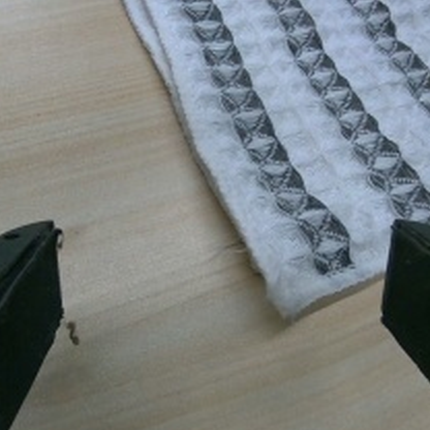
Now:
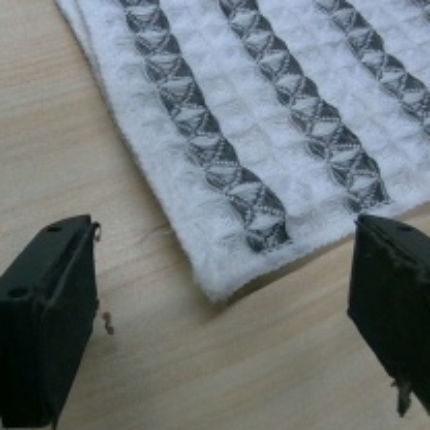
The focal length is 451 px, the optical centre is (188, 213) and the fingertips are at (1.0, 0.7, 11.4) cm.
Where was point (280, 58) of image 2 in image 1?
[343, 95]
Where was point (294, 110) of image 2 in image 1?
[356, 144]
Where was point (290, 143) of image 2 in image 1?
[352, 174]
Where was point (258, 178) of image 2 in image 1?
[324, 205]
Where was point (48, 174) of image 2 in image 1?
[131, 191]
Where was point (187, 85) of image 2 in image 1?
[258, 116]
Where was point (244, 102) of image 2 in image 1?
[311, 134]
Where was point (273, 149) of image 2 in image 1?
[337, 180]
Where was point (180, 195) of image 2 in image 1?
[254, 217]
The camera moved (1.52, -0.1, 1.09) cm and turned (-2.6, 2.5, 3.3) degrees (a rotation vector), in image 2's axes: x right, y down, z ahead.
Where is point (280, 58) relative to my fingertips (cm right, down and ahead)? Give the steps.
Match in image 1: (343, 95)
Lens distortion: small
Without the rotation = (343, 95) rotated by (2.6, -2.5, -3.3) degrees = (316, 66)
Disparity in x = 316 - 280 = 36 px
Pixels from centre = 316 - 188 = 128 px
Depth = (focal length · move right - pixels from centre · move ahead) / disparity = (451 · 1.52 - 128 · 1.09) / 36 = (685.52 - 139.52) / 36 = 546 / 36 = 15.2 cm
Right of the camera = (x - centre x) · depth / focal length = (280 - 188) · 15.2 / 451 = 3.1 cm
Down from the camera = (y - centre y) · depth / focal length = (58 - 213) · 15.2 / 451 = -5.2 cm
From the fingertips = (right, down, depth) - fingertips = (3.1, -5.2, 15.2) - (1.0, 0.7, 11.4) = (2.1, -5.9, 3.8) cm
Between the fingers? no
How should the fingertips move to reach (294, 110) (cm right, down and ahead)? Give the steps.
Match in image 1: (356, 144)
Lens distortion: small
Without the rotation = (356, 144) rotated by (2.6, -2.5, -3.3) degrees = (330, 115)
Disparity in x = 330 - 294 = 36 px
Pixels from centre = 330 - 188 = 142 px
Depth = (focal length · move right - pixels from centre · move ahead) / disparity = (451 · 1.52 - 142 · 1.09) / 36 = (685.52 - 154.78) / 36 = 530.74 / 36 = 14.7 cm
Right of the camera = (x - centre x) · depth / focal length = (294 - 188) · 14.7 / 451 = 3.5 cm
Down from the camera = (y - centre y) · depth / focal length = (110 - 213) · 14.7 / 451 = -3.4 cm
From the fingertips = (right, down, depth) - fingertips = (3.5, -3.4, 14.7) - (1.0, 0.7, 11.4) = (2.5, -4.1, 3.3) cm
Between the fingers? no
